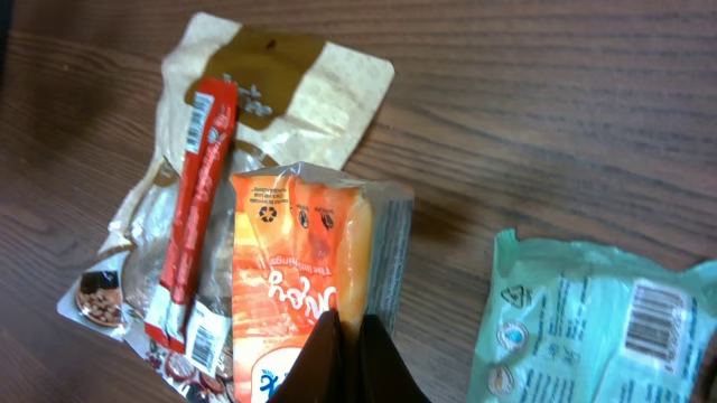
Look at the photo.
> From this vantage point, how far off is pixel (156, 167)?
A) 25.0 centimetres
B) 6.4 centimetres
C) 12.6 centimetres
A)
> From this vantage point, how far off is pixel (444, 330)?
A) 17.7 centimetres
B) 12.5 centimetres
A)
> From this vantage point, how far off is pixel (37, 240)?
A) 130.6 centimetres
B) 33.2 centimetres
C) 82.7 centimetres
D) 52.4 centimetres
B)
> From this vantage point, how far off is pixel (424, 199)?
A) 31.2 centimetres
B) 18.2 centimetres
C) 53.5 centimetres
B)
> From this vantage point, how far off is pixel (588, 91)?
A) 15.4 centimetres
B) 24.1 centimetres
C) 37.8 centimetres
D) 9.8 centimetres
A)
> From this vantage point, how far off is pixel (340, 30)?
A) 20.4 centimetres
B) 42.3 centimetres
A)
